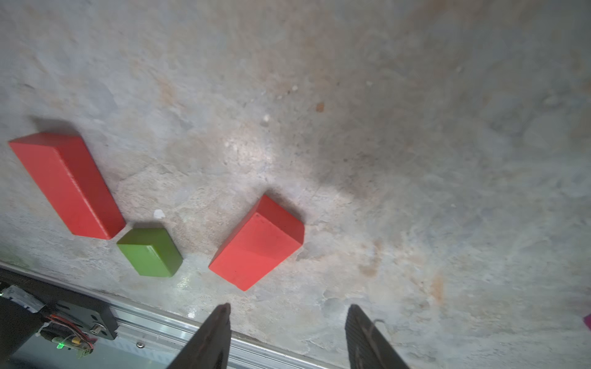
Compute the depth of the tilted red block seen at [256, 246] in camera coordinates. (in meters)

approx. 0.117 meters

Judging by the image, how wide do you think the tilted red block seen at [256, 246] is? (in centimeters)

approx. 3.2 centimeters

